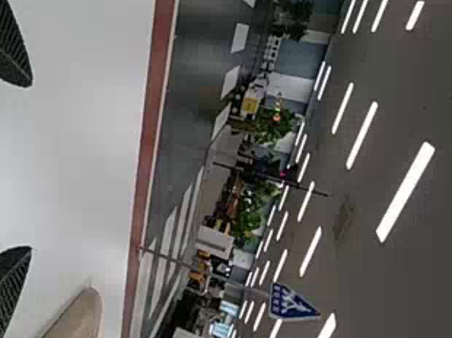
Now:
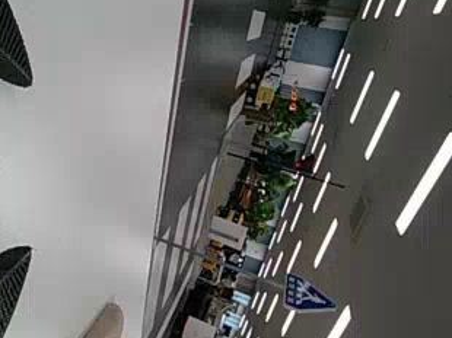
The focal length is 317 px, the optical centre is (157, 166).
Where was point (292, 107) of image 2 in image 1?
[276, 117]
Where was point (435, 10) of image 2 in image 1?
[407, 27]
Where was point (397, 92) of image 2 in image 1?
[375, 104]
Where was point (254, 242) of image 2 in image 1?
[241, 251]
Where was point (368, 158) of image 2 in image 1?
[349, 167]
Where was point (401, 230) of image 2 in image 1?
[382, 238]
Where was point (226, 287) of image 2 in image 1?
[214, 297]
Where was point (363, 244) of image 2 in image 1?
[347, 251]
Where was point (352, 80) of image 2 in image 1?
[333, 92]
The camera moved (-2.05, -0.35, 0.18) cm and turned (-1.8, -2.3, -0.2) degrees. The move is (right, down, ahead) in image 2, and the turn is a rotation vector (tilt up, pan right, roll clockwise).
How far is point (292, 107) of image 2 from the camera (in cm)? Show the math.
In image 1: (276, 117)
Lens distortion: small
Corrected for the turn = (276, 117) rotated by (1.8, 2.3, 0.2) degrees = (292, 106)
Disparity in y = 106 − 107 = -1 px, too small to triangulate
Estimated depth ≈ 816.1 cm
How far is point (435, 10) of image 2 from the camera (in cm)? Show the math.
In image 1: (407, 27)
Lens distortion: small
Corrected for the turn = (407, 27) rotated by (1.8, 2.3, 0.2) degrees = (433, 11)
Disparity in x = 433 − 435 = -2 px, too small to triangulate
Estimated depth ≈ 470.6 cm
